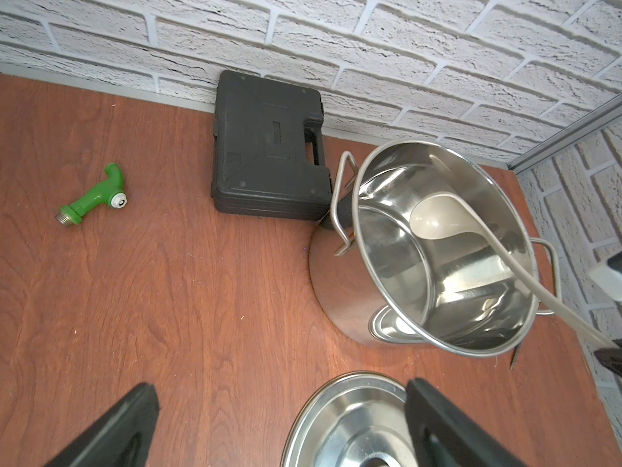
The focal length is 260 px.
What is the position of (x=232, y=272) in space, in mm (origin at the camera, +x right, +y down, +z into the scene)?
(-121, 56, 385)

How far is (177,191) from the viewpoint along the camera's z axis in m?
0.40

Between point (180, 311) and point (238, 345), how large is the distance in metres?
0.09

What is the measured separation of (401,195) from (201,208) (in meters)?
0.33

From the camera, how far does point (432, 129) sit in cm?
63.7

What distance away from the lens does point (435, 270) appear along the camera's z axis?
0.49 metres

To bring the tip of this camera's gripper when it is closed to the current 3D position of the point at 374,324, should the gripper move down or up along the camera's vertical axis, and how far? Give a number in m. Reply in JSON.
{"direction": "down", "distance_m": 0.054}

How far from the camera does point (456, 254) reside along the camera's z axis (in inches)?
17.78

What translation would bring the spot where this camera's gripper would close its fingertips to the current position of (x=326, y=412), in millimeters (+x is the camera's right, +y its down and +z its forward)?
(30, 180, 269)

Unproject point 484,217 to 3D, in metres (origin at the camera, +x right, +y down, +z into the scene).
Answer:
(0.249, -0.020, 0.411)

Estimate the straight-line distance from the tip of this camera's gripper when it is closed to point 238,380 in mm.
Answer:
292

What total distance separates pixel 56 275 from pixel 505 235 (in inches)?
23.64

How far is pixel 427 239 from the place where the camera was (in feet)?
1.59

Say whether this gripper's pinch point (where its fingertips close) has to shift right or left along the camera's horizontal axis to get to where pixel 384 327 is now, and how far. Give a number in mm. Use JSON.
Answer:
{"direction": "right", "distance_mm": 96}

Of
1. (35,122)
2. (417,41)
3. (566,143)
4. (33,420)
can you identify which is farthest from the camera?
(566,143)

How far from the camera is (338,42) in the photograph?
0.44 metres

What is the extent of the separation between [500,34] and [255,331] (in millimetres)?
583

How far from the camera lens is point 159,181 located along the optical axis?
39.2 cm

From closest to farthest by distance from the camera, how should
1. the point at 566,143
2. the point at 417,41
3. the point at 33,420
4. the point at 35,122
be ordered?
the point at 33,420
the point at 35,122
the point at 417,41
the point at 566,143

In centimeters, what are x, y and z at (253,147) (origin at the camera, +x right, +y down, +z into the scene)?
(-9.2, -12.4, 40.2)

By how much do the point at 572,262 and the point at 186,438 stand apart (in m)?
0.84

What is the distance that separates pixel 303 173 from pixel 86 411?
15.75 inches

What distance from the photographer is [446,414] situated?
0.253 ft

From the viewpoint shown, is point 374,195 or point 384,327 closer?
point 384,327

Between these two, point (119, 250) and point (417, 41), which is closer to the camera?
point (119, 250)

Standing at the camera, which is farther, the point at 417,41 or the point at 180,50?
the point at 417,41

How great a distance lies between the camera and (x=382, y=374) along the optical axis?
414 millimetres
